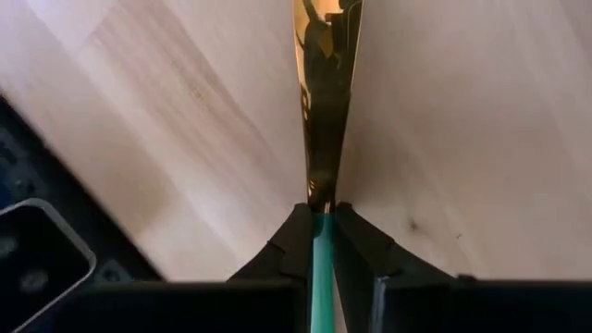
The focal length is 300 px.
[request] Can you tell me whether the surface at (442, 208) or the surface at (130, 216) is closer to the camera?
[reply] That's the surface at (442, 208).
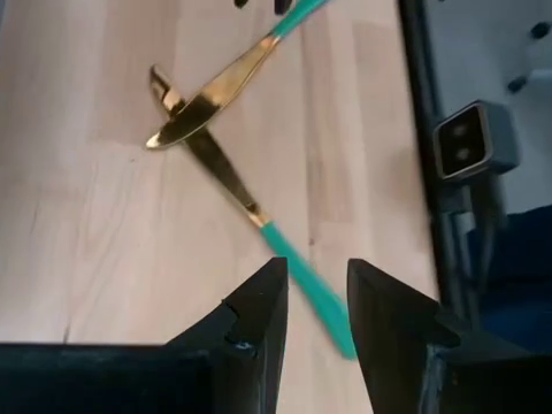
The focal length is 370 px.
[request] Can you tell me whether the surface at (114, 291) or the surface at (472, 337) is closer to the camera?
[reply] That's the surface at (472, 337).
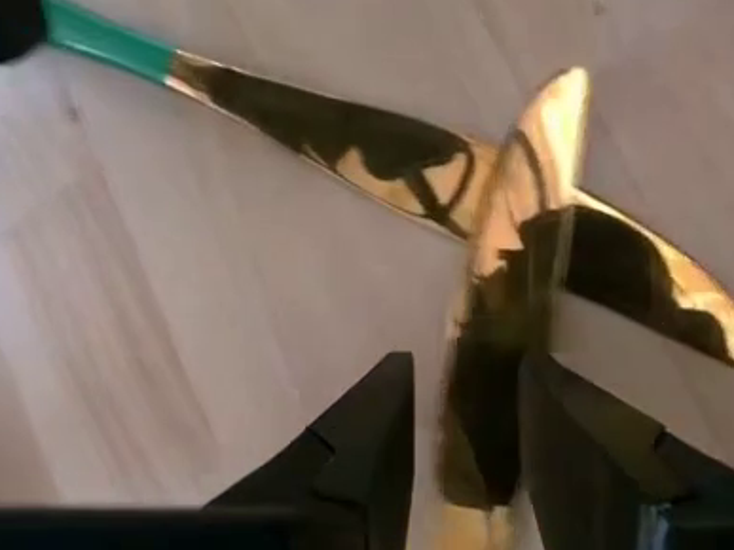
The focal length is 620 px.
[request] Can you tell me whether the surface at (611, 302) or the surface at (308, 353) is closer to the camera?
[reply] That's the surface at (611, 302).
